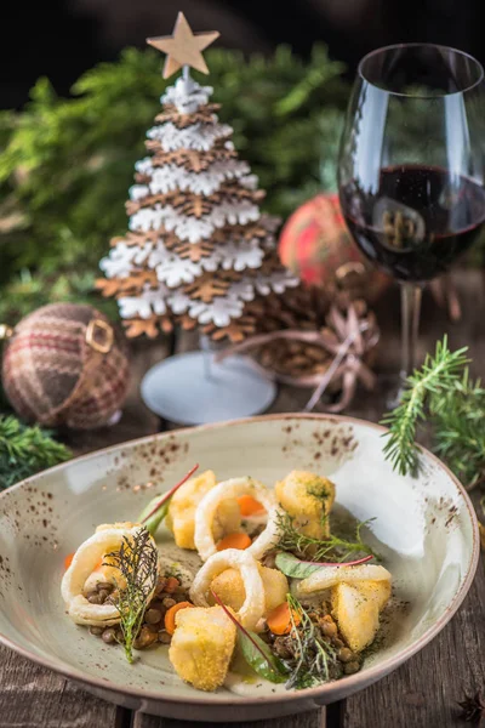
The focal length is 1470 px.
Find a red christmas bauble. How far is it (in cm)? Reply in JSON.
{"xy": [327, 250], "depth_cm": 104.3}
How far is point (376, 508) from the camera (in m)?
0.83
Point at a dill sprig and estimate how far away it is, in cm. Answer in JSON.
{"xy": [133, 583], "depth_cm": 72.9}
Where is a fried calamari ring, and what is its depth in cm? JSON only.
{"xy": [89, 578], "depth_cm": 76.4}
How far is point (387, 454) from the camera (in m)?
0.83
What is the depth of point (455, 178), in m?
0.86
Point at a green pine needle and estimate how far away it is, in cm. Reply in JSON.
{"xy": [420, 402], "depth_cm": 82.8}
